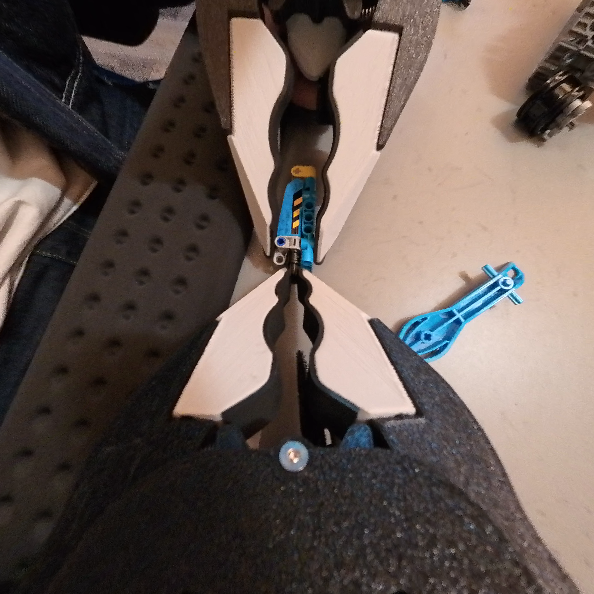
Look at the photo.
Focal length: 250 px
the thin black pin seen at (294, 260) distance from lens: 14.6 centimeters
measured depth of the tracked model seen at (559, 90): 15.7 centimeters
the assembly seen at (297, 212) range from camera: 15.1 centimeters
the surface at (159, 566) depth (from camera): 3.8 centimeters
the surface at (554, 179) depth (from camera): 17.3 centimeters
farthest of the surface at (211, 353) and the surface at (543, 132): the surface at (543, 132)
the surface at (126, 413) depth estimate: 6.4 centimeters
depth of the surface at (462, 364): 14.9 centimeters
